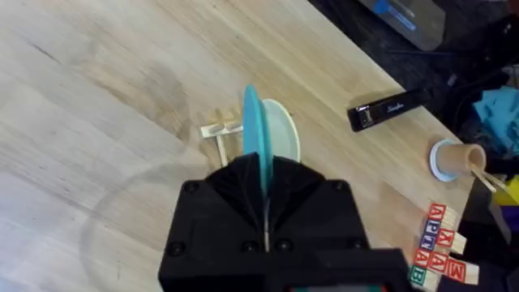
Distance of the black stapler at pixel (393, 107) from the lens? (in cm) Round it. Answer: About 48 centimetres
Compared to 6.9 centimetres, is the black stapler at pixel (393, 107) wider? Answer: No
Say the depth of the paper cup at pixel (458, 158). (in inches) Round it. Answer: About 21 inches
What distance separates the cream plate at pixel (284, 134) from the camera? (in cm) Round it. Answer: About 36 centimetres
